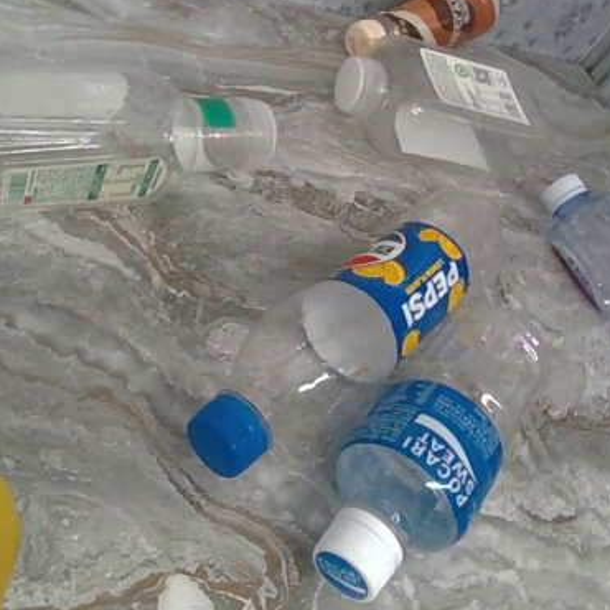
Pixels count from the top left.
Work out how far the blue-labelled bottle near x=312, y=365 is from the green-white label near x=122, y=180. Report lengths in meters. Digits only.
0.130
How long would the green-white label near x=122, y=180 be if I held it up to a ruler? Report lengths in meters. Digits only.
0.077
